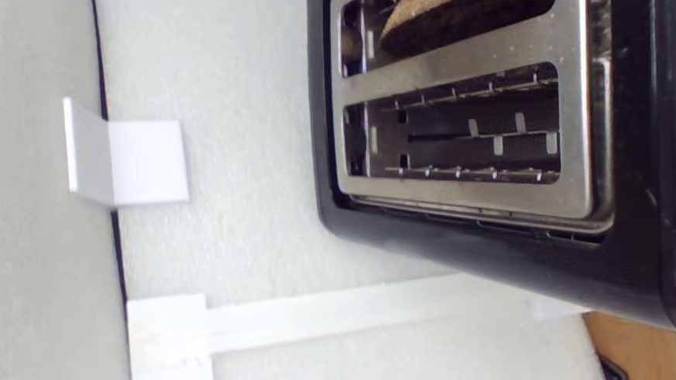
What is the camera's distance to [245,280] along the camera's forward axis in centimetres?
46.8

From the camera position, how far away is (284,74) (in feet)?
1.740

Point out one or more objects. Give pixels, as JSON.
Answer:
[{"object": "toaster", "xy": [667, 153]}]

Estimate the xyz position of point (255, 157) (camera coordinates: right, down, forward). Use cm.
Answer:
(-7.1, -2.9, 50.0)

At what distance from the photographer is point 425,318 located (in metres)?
0.511

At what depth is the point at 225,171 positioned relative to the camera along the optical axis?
486 millimetres

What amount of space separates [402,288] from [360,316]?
4.6cm

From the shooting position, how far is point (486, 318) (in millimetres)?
530

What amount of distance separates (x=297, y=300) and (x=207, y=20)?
0.261m

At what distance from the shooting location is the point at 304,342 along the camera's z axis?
1.540 ft

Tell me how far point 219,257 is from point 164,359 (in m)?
0.091

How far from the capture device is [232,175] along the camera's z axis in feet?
1.600

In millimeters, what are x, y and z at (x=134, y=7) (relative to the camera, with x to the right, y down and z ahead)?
(-177, -160, 497)

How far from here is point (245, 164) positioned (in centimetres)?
49.5

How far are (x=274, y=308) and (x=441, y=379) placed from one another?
0.513ft
